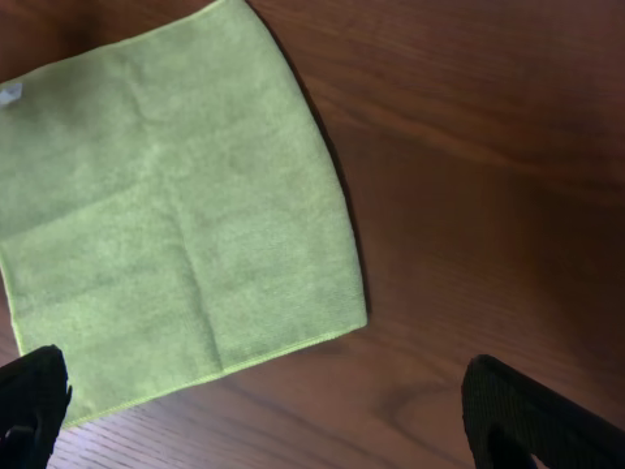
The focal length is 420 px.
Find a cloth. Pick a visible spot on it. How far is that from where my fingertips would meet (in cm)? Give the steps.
Where the fingertips would meet: at (260, 388), depth ≈ 9.5 cm
Cloth: at (162, 209), depth ≈ 35.3 cm
Ahead = object depth - fingertip depth = 35.3 - 9.5 = 25.8 cm
Right of the fingertips ≈ -8.3 cm
Down from the fingertips ≈ -5.5 cm
Straight-line distance = √(ahead² + right² + down²) = √(25.8² + (-8.3)² + (-5.5)²) = 27.7 cm
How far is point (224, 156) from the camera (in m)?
0.360
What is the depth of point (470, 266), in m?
0.337
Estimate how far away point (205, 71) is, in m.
0.375
